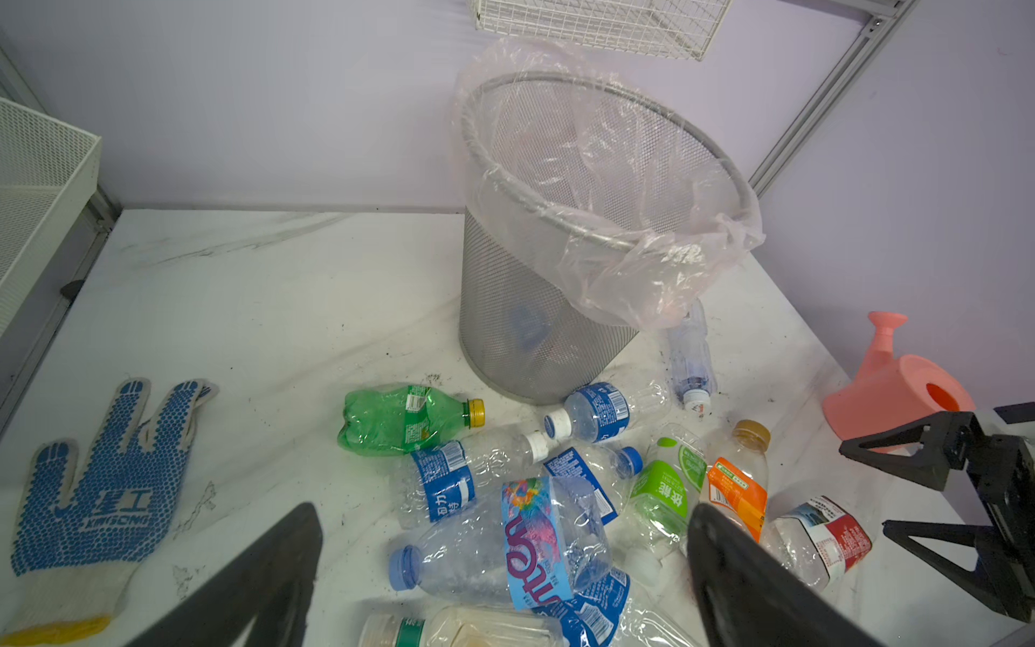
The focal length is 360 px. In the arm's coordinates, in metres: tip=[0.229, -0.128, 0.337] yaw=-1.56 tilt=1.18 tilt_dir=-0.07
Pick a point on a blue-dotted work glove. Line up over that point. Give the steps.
Blue-dotted work glove: at (88, 533)
Going straight down, the gripper lands at: (437, 614)
Error right in the picture ≈ -0.305 m
Error up in the picture ≈ 0.053 m
Picture right, in the arm's axes = (cos(yaw), sin(yaw)) = (cos(-1.56), sin(-1.56)) = (0.011, -1.000)
Picture up, in the arm's axes = (-sin(yaw), cos(yaw)) = (1.000, 0.011)
Move = error right × picture right + error up × picture up = -0.305 × (0.011, -1.000) + 0.053 × (1.000, 0.011) = (0.050, 0.306) m
New position = tip + move = (0.229, -0.128) + (0.050, 0.306) = (0.279, 0.178) m
Distance to move = √(0.050² + 0.306²) = 0.310 m
Lined up to begin with (within 0.02 m)? 0.310 ≥ 0.02, so no
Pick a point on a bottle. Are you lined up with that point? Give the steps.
Bottle: at (400, 421)
Going straight down, the gripper lands at: (437, 614)
Error right in the picture ≈ -0.058 m
Error up in the picture ≈ 0.158 m
Picture right, in the arm's axes = (cos(yaw), sin(yaw)) = (cos(-1.56), sin(-1.56)) = (0.011, -1.000)
Picture up, in the arm's axes = (-sin(yaw), cos(yaw)) = (1.000, 0.011)
Move = error right × picture right + error up × picture up = -0.058 × (0.011, -1.000) + 0.158 × (1.000, 0.011) = (0.157, 0.060) m
New position = tip + move = (0.229, -0.128) + (0.157, 0.060) = (0.386, -0.068) m
Distance to move = √(0.157² + 0.060²) = 0.168 m
Lined up (within 0.02 m)? 0.168 ≥ 0.02, so no
